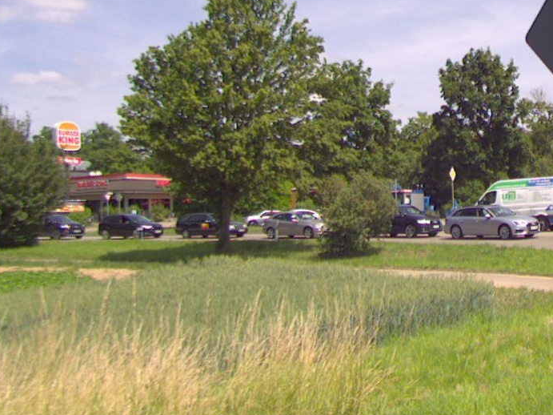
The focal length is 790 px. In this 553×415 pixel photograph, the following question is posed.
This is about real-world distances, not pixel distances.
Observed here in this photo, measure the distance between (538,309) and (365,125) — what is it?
138 ft

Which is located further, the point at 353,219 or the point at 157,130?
the point at 157,130

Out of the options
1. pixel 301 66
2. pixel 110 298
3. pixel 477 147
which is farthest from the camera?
pixel 477 147

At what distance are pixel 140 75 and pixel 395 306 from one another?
22.6 metres

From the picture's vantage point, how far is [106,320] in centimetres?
1497

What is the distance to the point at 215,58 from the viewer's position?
3279 centimetres

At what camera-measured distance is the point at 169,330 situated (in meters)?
11.9

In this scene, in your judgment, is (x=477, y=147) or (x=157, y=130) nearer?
(x=157, y=130)

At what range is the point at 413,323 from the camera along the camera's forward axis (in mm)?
12792

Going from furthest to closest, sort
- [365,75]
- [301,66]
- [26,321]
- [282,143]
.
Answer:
[365,75], [301,66], [282,143], [26,321]

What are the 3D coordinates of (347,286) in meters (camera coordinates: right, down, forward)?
(1.38, 1.44, 15.22)

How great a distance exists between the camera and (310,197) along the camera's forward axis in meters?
32.6

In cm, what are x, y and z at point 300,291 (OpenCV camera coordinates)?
(47, 150, 1506)

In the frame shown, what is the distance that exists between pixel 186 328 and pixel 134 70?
75.0ft

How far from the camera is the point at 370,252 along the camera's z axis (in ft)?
99.1

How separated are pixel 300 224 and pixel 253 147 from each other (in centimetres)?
1230

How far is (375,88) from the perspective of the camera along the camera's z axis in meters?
54.6

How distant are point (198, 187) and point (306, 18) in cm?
833

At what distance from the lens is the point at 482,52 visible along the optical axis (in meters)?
51.1

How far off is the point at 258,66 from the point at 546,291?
18386mm

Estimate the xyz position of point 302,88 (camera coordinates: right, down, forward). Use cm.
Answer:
(107, -442, 3094)

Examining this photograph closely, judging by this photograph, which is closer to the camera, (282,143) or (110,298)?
(110,298)

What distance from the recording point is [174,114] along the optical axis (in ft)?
102
